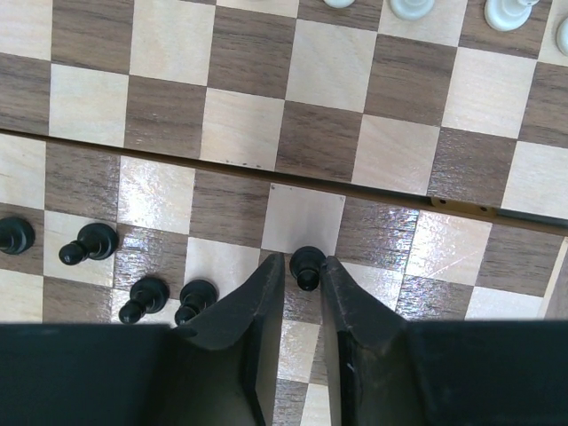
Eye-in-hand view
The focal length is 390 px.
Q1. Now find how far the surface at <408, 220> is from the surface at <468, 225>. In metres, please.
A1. About 0.025 metres

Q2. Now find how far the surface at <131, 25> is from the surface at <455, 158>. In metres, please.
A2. About 0.134 metres

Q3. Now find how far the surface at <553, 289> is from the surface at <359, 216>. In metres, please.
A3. About 0.089 metres

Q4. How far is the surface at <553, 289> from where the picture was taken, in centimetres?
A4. About 15.5 centimetres

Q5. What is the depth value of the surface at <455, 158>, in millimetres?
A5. About 147 millimetres

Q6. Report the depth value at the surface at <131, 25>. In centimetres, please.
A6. About 14.9 centimetres

